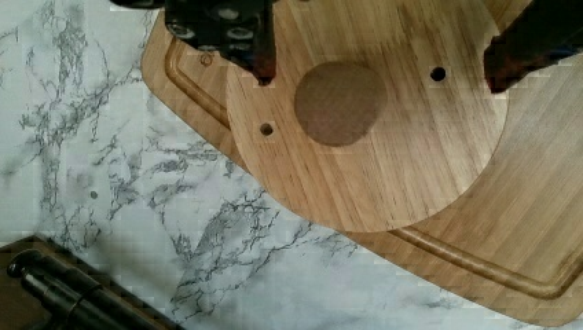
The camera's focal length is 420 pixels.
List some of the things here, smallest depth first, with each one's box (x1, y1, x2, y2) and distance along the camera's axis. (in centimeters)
1. round wooden board: [227, 0, 507, 232]; 19.8 cm
2. black cylindrical object: [7, 250, 157, 330]; 23.1 cm
3. wooden cutting board: [142, 0, 583, 326]; 23.2 cm

